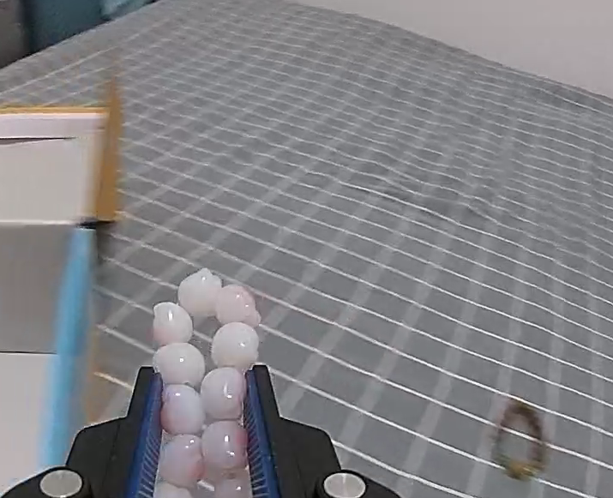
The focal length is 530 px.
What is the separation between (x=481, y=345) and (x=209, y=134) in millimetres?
460

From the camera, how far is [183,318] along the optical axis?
12.7 cm

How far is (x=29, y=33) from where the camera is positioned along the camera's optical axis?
926 millimetres

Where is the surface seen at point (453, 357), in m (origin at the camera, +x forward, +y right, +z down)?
(0.442, 0.130, 0.093)

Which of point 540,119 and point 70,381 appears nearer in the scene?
point 70,381

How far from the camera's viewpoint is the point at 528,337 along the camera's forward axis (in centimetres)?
48.5

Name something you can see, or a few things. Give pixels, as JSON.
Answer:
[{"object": "brown bracelet", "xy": [520, 439]}, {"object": "white-pink bead bracelet", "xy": [207, 426]}]

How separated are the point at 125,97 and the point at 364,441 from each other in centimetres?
64.8

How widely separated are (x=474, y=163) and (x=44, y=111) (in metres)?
0.612

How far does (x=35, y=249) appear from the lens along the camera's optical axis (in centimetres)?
29.7

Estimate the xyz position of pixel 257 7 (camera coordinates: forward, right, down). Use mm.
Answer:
(1153, -98, -570)

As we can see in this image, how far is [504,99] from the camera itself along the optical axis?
0.977m

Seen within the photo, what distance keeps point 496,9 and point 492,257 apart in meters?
0.733

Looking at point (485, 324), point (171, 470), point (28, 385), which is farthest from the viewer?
point (485, 324)

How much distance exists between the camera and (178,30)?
1025 mm

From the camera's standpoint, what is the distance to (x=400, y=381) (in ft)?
1.339

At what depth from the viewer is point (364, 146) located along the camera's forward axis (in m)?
0.766

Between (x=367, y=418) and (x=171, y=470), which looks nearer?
(x=171, y=470)
